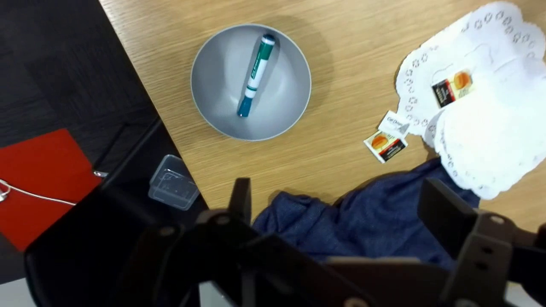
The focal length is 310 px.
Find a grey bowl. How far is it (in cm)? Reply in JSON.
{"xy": [226, 54], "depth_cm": 47.7}
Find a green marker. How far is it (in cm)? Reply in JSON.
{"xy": [268, 39], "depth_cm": 44.9}
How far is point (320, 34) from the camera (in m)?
0.477
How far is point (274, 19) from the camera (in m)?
0.461
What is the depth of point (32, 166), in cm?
135.8
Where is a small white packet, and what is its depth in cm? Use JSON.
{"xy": [395, 124], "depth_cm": 55.8}
